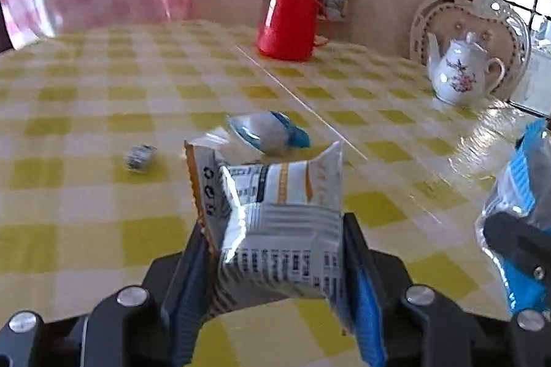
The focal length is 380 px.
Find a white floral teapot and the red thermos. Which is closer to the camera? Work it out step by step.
White floral teapot: pixel (461, 75), depth: about 76.6 cm
Red thermos: pixel (289, 11), depth: about 84.5 cm
Depths: 76.6 < 84.5
Closer: white floral teapot
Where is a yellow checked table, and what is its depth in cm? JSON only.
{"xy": [65, 170], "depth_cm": 35.0}
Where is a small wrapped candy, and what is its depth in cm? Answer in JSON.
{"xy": [140, 156], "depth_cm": 38.0}
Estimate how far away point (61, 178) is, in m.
0.336
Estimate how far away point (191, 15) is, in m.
1.576
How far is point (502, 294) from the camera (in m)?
0.288
